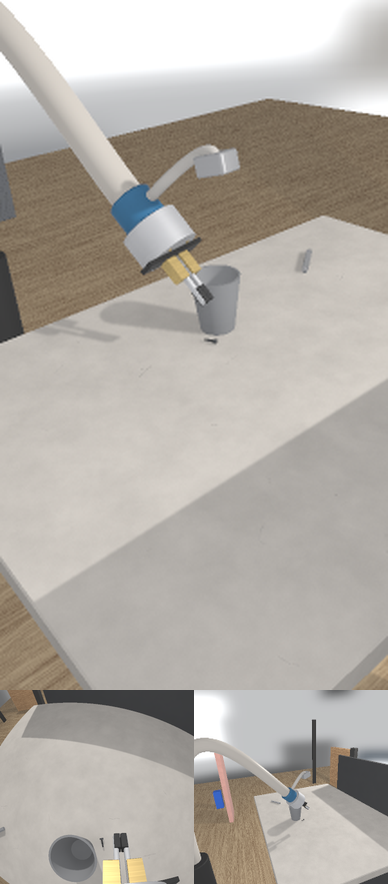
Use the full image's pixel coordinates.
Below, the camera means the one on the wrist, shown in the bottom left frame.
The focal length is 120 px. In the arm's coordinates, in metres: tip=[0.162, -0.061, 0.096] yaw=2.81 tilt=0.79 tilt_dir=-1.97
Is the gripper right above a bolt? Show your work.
Bolt: pixel (101, 841)
Spot straight below the gripper: (114, 833)
Offset right in the image ≈ -0.025 m
Offset up in the image ≈ -0.015 m
Image right, in the arm's axes = (cos(yaw), sin(yaw)) = (cos(2.81), sin(2.81)) = (-0.946, 0.326)
Image up, in the arm's axes = (-sin(yaw), cos(yaw)) = (-0.326, -0.946)
Move = offset right × image right + offset up × image up = -0.025 × (-0.946, 0.326) + (-0.015) × (-0.326, -0.946) = (0.029, 0.006) m
New position = tip + move = (0.162, -0.061) + (0.029, 0.006) = (0.191, -0.055) m
Distance to move = √(0.029² + 0.006²) = 0.030 m
Lined up (within 0.02 m)? 0.030 ≥ 0.02, so no
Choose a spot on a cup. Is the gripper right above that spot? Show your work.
Cup: pixel (73, 858)
Spot straight below the gripper: (114, 833)
Offset right in the image ≈ -0.078 m
Offset up in the image ≈ -0.047 m
Image right, in the arm's axes = (cos(yaw), sin(yaw)) = (cos(2.81), sin(2.81)) = (-0.946, 0.326)
Image up, in the arm's axes = (-sin(yaw), cos(yaw)) = (-0.326, -0.946)
Move = offset right × image right + offset up × image up = -0.078 × (-0.946, 0.326) + (-0.047) × (-0.326, -0.946) = (0.089, 0.019) m
New position = tip + move = (0.162, -0.061) + (0.089, 0.019) = (0.251, -0.042) m
Distance to move = √(0.089² + 0.019²) = 0.091 m
Lined up (within 0.02 m)? 0.091 ≥ 0.02, so no
